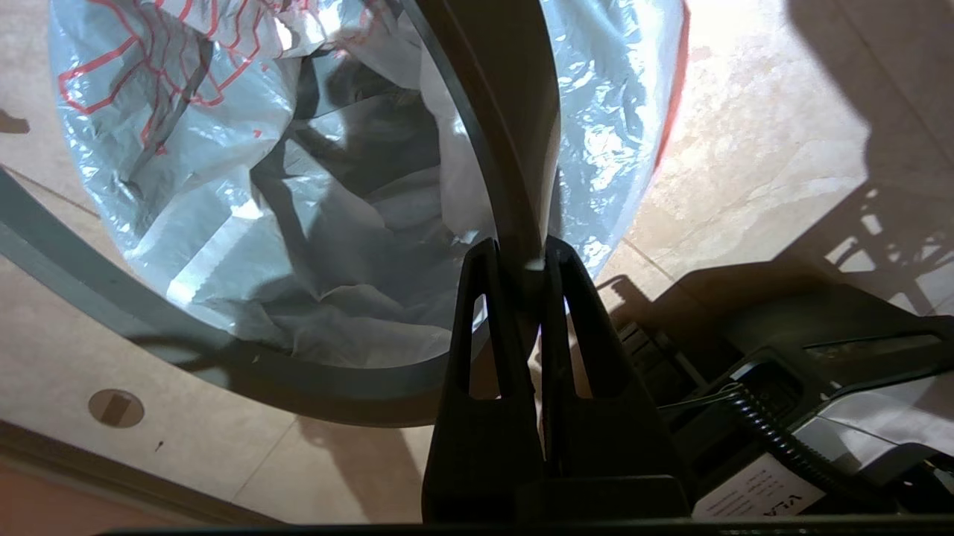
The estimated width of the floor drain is 2.5 in.
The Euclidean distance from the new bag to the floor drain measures 18.9 in.
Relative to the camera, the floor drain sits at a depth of 22.6 in.
